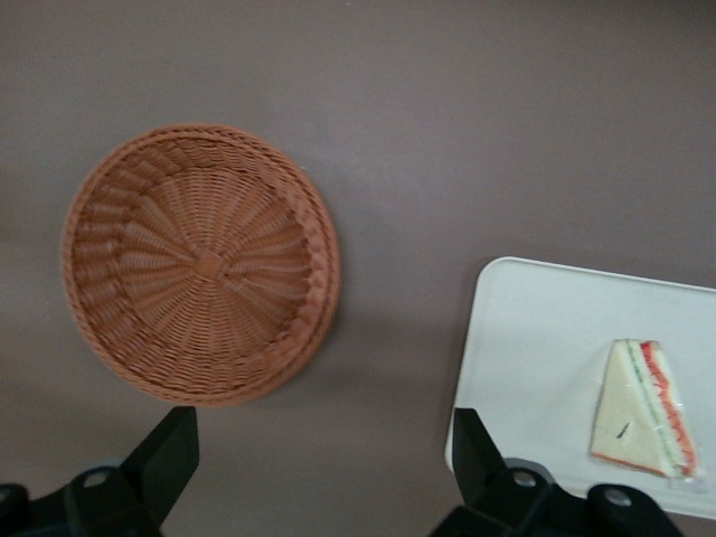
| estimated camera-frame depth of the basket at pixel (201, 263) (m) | 0.482 |
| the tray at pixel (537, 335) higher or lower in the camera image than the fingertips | higher |
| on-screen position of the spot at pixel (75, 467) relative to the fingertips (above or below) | below |
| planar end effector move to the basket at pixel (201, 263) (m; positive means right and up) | [-0.163, 0.011] |
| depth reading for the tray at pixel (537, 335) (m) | 0.495 |
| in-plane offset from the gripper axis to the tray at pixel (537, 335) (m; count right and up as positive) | [0.216, -0.072] |
